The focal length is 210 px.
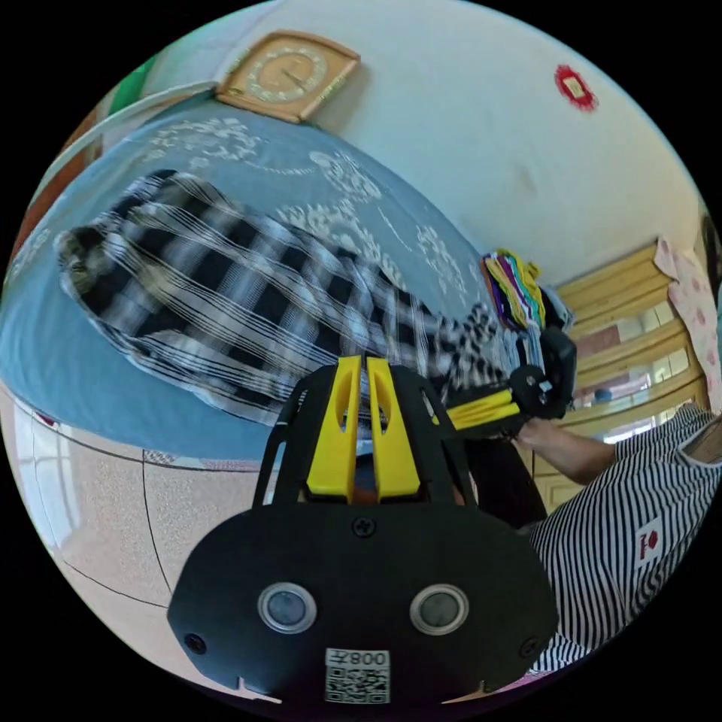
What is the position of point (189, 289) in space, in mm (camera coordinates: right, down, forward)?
(-181, -80, 165)

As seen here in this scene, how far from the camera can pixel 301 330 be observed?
24.5 cm

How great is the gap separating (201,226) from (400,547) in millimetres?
332

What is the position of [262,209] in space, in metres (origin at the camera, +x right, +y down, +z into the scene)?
(-0.171, -0.264, 0.271)

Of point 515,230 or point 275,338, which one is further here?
point 515,230

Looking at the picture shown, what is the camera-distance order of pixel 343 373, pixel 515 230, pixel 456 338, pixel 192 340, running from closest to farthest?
pixel 343 373 < pixel 192 340 < pixel 456 338 < pixel 515 230

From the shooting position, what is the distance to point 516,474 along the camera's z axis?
49.4 cm

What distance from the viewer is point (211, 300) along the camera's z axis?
18.2cm

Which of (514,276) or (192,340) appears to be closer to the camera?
(192,340)

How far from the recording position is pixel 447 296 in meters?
0.578

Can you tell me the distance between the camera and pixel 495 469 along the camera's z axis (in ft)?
1.762

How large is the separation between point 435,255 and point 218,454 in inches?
29.34

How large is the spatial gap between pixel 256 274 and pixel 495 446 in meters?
0.748

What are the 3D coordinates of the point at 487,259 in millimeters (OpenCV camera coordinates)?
(641, -561, 913)

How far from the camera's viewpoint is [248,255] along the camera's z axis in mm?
223

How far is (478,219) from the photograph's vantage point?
0.877 meters

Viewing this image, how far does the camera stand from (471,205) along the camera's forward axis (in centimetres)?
80.7

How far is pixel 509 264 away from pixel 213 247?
1186 millimetres

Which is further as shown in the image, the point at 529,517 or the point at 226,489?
the point at 226,489

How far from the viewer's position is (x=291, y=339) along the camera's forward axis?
0.236m

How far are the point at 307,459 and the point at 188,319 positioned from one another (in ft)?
0.639

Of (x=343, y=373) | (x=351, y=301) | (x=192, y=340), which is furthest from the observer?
(x=351, y=301)

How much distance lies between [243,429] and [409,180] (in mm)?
1089
